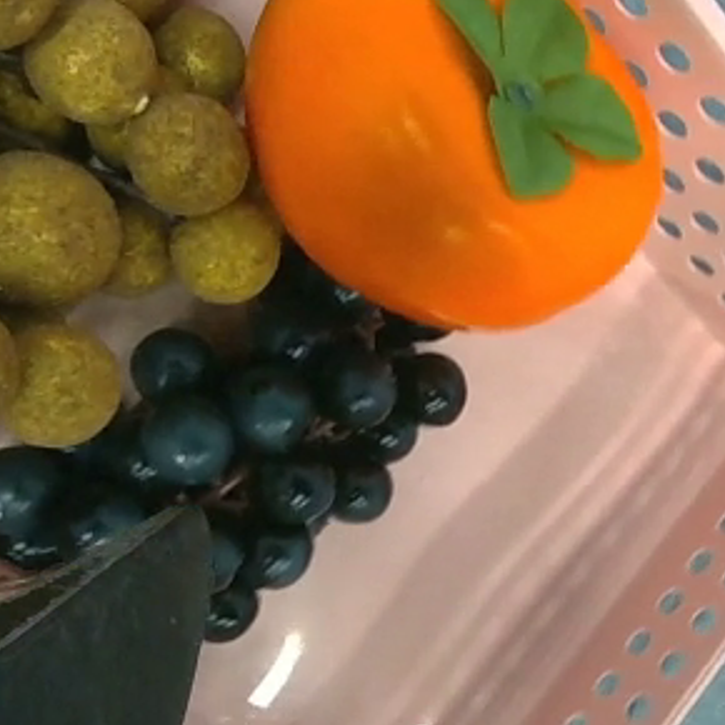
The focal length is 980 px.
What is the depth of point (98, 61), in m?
0.161
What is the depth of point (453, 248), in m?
0.176
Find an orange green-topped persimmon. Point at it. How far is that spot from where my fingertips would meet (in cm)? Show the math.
Where the fingertips would meet: at (484, 529), depth ≈ 14.9 cm
Orange green-topped persimmon: at (461, 153), depth ≈ 16.9 cm
Forward = object depth − fingertip depth = 16.9 − 14.9 = 2.0 cm
Right of the fingertips ≈ -0.4 cm
Down from the fingertips ≈ -6.2 cm
Distance = √(forward² + right² + down²) = √(2.0² + (-0.4)² + (-6.2)²) = 6.5 cm
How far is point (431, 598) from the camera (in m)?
0.269
